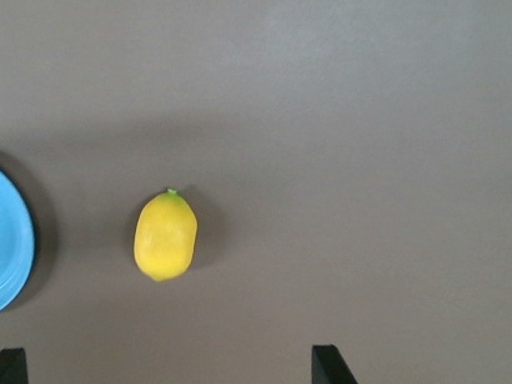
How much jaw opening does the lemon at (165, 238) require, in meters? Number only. 0.057
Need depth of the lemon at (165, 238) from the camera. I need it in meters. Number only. 0.463
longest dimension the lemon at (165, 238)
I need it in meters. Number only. 0.092
